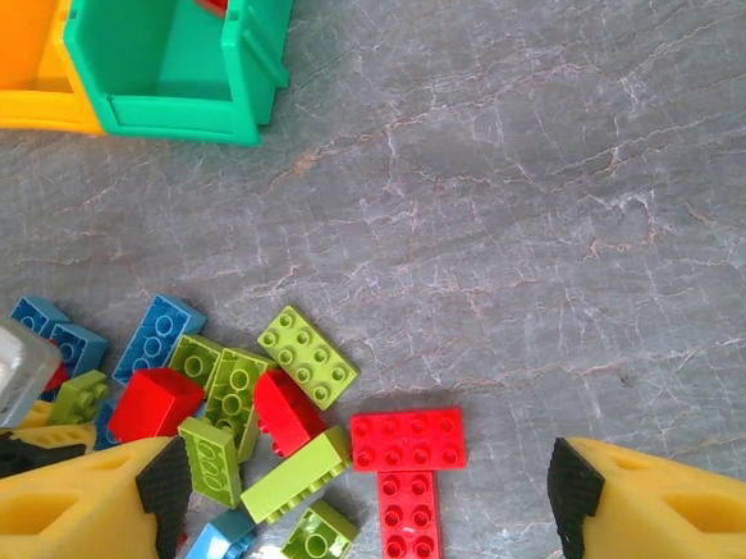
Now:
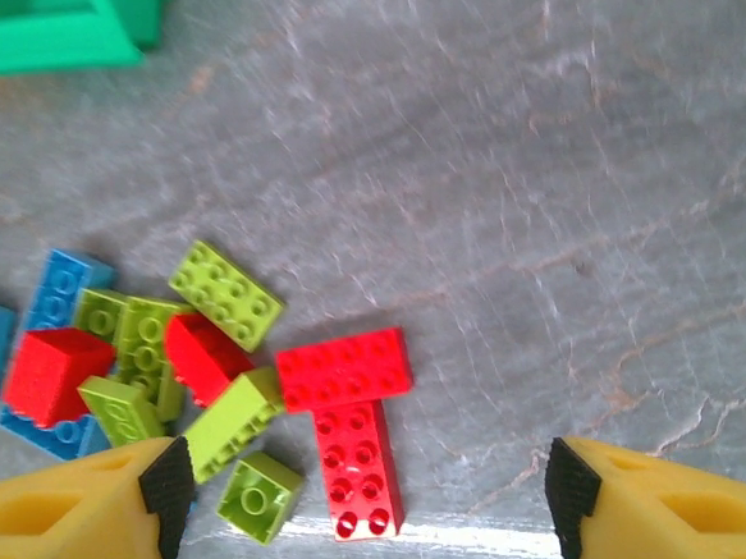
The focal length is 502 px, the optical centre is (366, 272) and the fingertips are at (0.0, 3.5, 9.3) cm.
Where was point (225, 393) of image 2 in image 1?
[304, 446]
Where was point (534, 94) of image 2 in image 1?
[598, 222]
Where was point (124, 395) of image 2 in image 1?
[217, 438]
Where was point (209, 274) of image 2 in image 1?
[295, 337]
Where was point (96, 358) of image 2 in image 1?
[192, 401]
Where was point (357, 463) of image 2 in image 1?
[413, 524]
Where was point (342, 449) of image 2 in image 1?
[401, 510]
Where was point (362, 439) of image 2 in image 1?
[419, 503]
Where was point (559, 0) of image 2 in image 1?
[627, 146]
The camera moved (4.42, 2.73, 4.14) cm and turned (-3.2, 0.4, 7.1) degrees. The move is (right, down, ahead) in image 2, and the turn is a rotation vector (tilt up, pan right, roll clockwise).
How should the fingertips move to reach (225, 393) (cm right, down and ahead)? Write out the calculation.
Same point in image 1: (304, 446)
Lens distortion: small
Without the rotation = (304, 446) rotated by (3.2, -0.4, -7.1) degrees = (321, 422)
Shift in x = 321 - 225 = 96 px
Pixels from centre = 321 - 366 = -45 px
Depth = (focal length * move right - pixels from centre * move ahead) / shift = (502 * 4.42 - (-45) * 4.14) / 96 = (2218.84 - (-186.3)) / 96 = 2405.14 / 96 = 25.1 cm
Right of the camera = (x - centre x) * depth / focal length = (225 - 366) * 25.1 / 502 = -7.1 cm
Down from the camera = (y - centre y) * depth / focal length = (393 - 272) * 25.1 / 502 = 6.1 cm
Offset = (right, down, depth) - fingertips = (-7.1, 6.1, 25.1) - (0.0, 3.5, 9.3) = (-7.1, 2.6, 15.8) cm
Between the fingers? no
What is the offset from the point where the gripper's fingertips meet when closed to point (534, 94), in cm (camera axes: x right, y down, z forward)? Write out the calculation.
Same point in image 1: (598, 222)
Lens distortion: small
Without the rotation = (598, 222) rotated by (3.2, -0.4, -7.1) degrees = (586, 165)
Shift in y = 165 - 94 = 71 px
Pixels from centre = 165 - 272 = -107 px
Depth = (focal length * move down - pixels from centre * move ahead) / shift = (502 * 2.73 - (-107) * 4.14) / 71 = (1370.46 - (-442.98)) / 71 = 1813.44 / 71 = 25.5 cm
Right of the camera = (x - centre x) * depth / focal length = (534 - 366) * 25.5 / 502 = 8.5 cm
Down from the camera = (y - centre y) * depth / focal length = (94 - 272) * 25.5 / 502 = -9.0 cm
Offset = (right, down, depth) - fingertips = (8.5, -9.0, 25.5) - (0.0, 3.5, 9.3) = (8.5, -12.5, 16.2) cm
Between the fingers? no
